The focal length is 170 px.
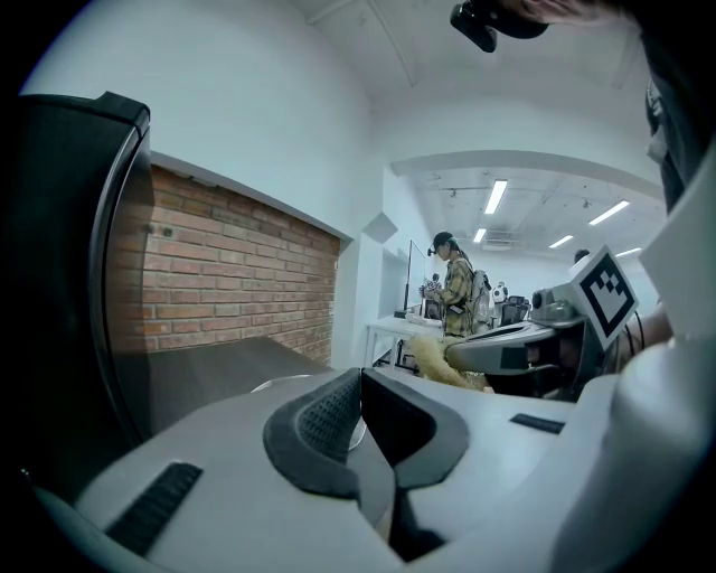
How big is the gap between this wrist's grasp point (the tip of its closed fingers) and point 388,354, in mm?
2669

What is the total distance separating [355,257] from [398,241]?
1.118 meters

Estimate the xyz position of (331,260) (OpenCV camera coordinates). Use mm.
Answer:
(-208, -177, 1277)

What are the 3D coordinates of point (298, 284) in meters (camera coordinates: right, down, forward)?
(-0.376, 0.010, 1.011)

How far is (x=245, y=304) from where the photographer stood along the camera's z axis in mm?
724

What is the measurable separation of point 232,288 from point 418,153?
1.586 meters

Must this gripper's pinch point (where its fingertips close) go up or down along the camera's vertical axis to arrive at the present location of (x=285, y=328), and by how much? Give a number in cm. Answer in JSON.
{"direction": "down", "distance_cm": 21.6}

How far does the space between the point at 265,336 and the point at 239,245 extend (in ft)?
1.565

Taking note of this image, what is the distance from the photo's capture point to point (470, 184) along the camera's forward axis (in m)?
2.441

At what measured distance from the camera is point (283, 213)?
87.1 cm

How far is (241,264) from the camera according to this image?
69.4 centimetres

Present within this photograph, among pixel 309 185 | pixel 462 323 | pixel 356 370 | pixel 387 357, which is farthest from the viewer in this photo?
pixel 387 357

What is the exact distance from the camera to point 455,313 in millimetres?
1231

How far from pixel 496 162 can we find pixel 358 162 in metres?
1.148

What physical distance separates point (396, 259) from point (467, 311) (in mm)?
1120

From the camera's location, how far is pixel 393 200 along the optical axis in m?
1.363

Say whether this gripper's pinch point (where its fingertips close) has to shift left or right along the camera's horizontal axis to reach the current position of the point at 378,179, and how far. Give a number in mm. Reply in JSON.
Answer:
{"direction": "right", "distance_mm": 147}

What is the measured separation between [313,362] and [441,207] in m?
3.969

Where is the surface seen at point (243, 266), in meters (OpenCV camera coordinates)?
(-0.546, -0.077, 0.706)

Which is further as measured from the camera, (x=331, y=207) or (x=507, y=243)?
(x=507, y=243)

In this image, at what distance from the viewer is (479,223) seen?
145.90 inches

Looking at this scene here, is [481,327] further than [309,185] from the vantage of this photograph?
Yes

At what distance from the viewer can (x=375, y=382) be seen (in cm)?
9.1

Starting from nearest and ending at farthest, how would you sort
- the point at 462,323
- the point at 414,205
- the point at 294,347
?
1. the point at 294,347
2. the point at 462,323
3. the point at 414,205

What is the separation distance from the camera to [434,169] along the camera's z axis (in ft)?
4.111

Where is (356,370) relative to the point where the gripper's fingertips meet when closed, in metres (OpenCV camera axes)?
(-0.010, 0.003, -0.008)

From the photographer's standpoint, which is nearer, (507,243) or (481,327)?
(481,327)
